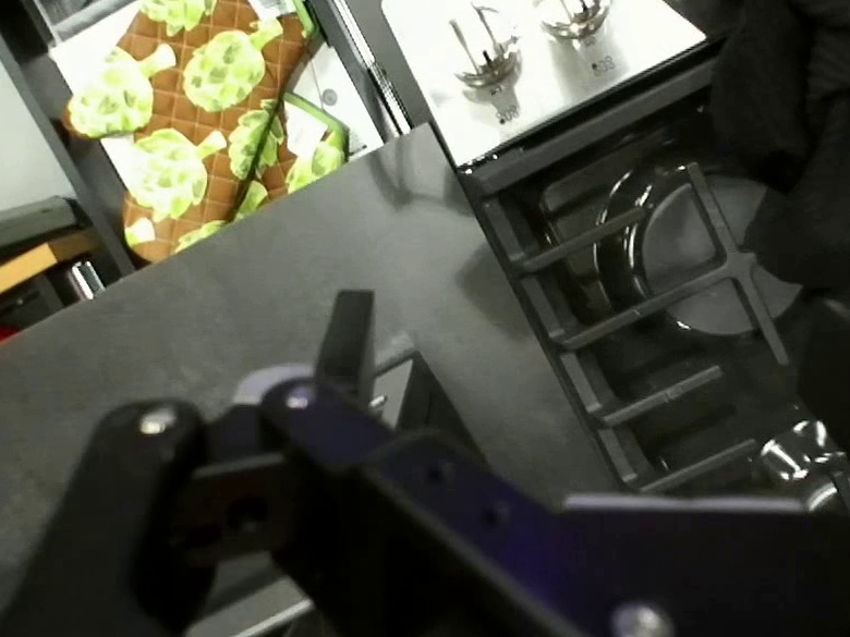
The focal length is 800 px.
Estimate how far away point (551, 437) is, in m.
0.626
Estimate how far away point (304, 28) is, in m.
0.679
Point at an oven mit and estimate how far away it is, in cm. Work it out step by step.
Pixel: (187, 88)
Endpoints: (65, 125), (301, 2)
Apparent size = √((301 − 65)² + (125 − 2)²) = 266 px
Real size ≈ 24.5 cm
Depth = focal length × real size / apparent size = 800 × 24.5 / 266 = 73.7 cm
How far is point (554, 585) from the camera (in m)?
0.073
